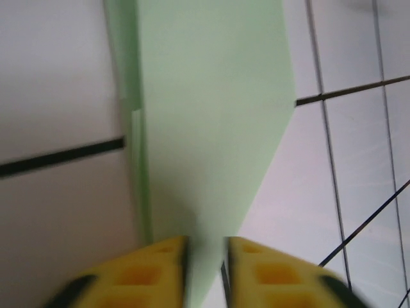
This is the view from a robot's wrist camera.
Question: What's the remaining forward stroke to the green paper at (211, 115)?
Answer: Around 1.4 inches to go.

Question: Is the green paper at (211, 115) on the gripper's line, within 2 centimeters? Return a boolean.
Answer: false

